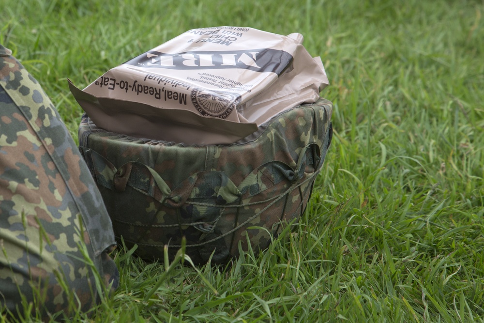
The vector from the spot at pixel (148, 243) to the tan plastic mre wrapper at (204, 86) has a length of 17.4 centimeters.
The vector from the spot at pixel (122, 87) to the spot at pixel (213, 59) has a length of 11.4 centimeters.
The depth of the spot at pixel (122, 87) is 79.0 centimeters.
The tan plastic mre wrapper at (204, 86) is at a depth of 79.0 centimeters.
